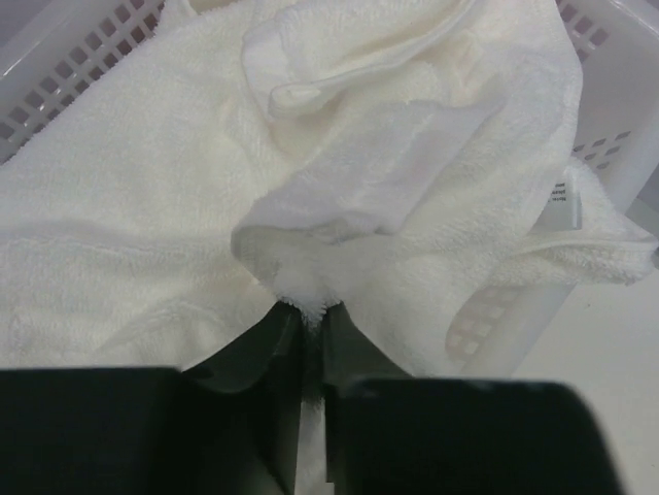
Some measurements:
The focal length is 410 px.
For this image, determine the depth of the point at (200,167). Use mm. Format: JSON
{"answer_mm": 176}
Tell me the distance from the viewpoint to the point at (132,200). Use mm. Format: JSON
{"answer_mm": 166}
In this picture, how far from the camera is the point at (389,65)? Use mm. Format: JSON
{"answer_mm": 150}
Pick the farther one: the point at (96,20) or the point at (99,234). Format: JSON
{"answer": "point at (96,20)"}
